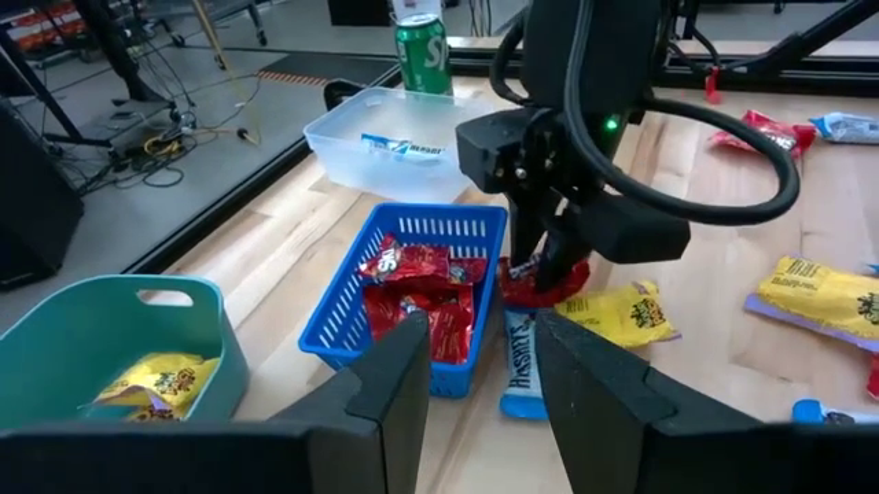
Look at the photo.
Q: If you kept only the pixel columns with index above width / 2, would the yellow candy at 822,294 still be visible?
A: Yes.
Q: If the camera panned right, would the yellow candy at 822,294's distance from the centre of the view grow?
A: No.
